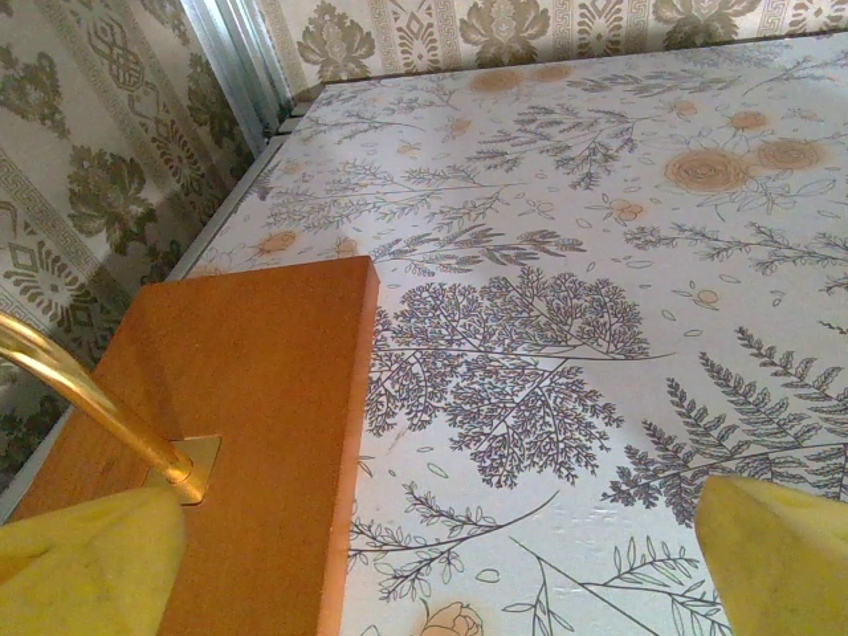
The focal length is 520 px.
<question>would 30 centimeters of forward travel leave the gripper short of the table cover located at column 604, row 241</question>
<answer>no</answer>
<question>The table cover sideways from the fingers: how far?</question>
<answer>right by 8.1 centimeters</answer>
